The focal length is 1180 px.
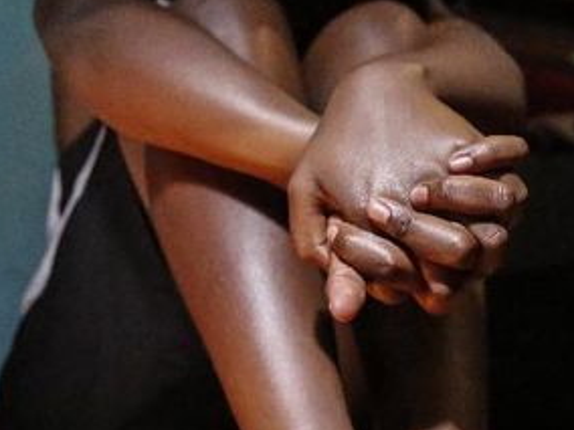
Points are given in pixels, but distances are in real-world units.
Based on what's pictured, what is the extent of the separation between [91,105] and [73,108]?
0.55 feet

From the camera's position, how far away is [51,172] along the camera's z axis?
5.44ft

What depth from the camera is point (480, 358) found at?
73 centimetres

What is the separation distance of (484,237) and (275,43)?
9.6 inches

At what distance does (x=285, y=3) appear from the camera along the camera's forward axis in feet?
3.06

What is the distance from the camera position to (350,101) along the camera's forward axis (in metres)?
0.62

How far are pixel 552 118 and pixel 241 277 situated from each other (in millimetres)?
865

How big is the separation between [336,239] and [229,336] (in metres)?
0.11

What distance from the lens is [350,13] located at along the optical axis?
81cm

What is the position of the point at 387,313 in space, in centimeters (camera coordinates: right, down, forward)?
(6, 6, 73)

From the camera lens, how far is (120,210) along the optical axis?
839 mm

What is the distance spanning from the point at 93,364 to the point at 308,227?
0.29m

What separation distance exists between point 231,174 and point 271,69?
80 millimetres

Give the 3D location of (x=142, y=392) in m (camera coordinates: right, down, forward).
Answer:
(-0.10, 0.12, 0.84)

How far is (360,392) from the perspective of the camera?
0.75 metres

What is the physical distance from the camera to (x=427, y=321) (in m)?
0.71

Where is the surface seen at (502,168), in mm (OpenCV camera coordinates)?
(109, -24, 591)

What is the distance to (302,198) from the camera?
2.04ft
